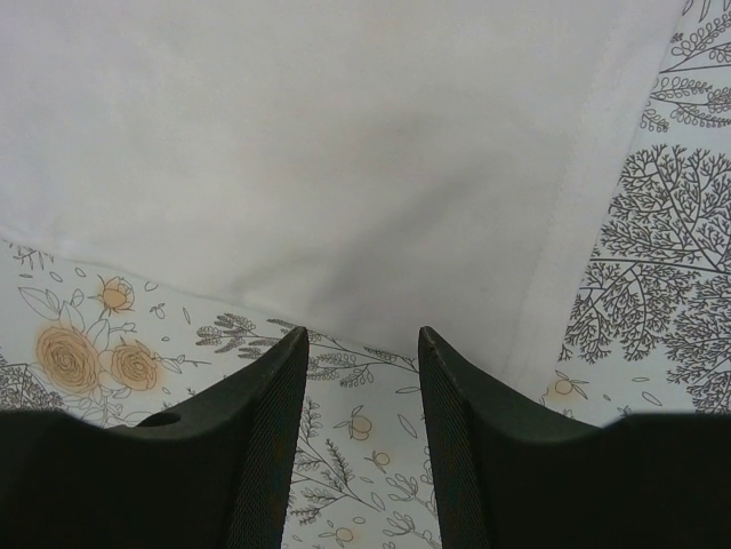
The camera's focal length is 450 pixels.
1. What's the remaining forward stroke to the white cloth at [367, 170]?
approximately 2.4 inches
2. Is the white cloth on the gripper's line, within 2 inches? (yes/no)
yes
